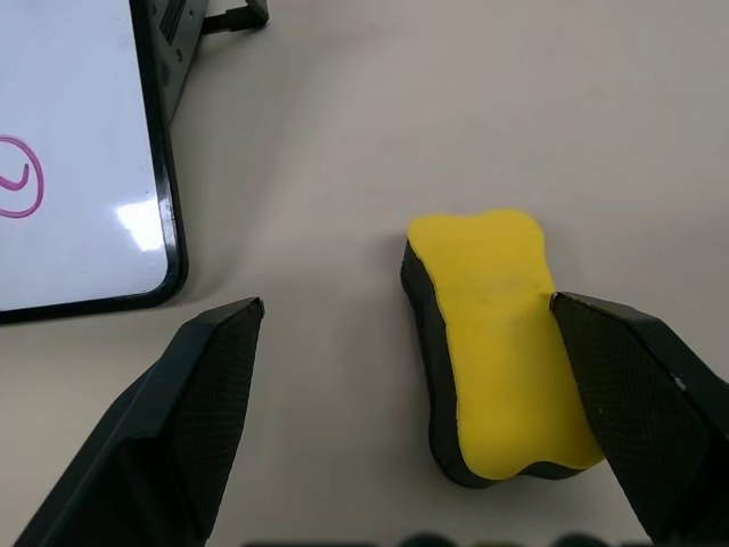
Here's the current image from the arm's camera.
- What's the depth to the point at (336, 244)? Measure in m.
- 0.138 m
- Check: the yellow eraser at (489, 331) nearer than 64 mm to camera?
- No
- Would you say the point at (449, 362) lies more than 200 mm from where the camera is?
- No
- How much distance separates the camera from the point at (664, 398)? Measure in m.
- 0.065 m
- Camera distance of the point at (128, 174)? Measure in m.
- 0.136 m
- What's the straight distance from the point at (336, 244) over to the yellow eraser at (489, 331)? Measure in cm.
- 5.6 cm
